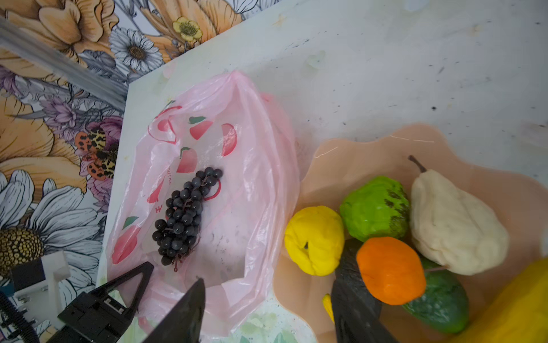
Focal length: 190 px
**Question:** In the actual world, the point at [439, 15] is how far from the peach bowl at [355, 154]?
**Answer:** ~237 mm

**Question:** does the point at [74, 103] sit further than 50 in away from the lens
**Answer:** nope

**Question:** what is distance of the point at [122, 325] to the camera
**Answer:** ~244 mm

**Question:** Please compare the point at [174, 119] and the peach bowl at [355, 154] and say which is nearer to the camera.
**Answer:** the peach bowl at [355, 154]

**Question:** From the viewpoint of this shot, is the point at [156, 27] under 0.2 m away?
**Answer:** nope

